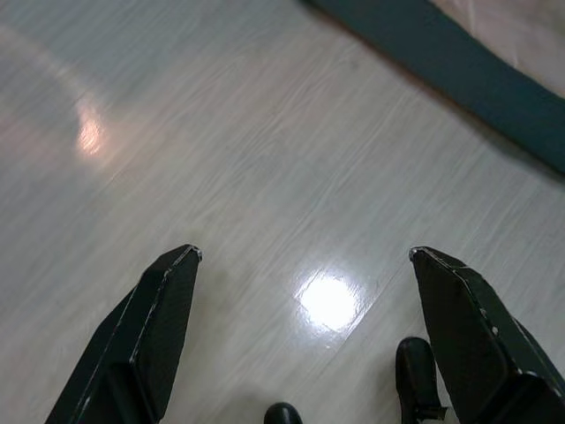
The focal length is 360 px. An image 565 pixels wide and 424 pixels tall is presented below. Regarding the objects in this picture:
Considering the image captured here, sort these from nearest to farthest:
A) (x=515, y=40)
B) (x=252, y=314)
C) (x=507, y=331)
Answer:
(x=507, y=331)
(x=515, y=40)
(x=252, y=314)

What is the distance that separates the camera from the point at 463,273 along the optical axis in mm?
85

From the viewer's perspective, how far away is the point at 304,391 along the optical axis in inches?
24.94

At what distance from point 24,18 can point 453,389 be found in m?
1.16

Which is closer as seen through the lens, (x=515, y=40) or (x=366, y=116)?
(x=515, y=40)

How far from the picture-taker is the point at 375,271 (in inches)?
26.50

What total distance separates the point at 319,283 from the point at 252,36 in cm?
56.7

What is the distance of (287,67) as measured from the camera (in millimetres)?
784

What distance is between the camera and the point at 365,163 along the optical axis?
2.356ft

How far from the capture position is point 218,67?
79.3cm

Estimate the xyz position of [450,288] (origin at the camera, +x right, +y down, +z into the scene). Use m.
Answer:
(0.040, 0.020, 0.087)

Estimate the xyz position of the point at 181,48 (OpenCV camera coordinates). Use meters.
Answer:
(-0.241, -0.365, 0.815)

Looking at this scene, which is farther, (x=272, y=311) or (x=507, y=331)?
(x=272, y=311)

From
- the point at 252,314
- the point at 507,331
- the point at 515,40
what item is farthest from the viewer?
the point at 252,314

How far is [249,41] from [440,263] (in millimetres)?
825

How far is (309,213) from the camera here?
0.70 m

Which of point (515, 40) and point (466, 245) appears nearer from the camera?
point (515, 40)

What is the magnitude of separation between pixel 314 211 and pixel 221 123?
10.69 inches

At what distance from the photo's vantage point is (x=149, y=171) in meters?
0.73

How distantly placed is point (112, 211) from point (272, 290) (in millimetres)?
355

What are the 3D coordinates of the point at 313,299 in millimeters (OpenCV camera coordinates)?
(50, 169, 665)

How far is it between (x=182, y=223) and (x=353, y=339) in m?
0.39

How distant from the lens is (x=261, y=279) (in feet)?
2.21
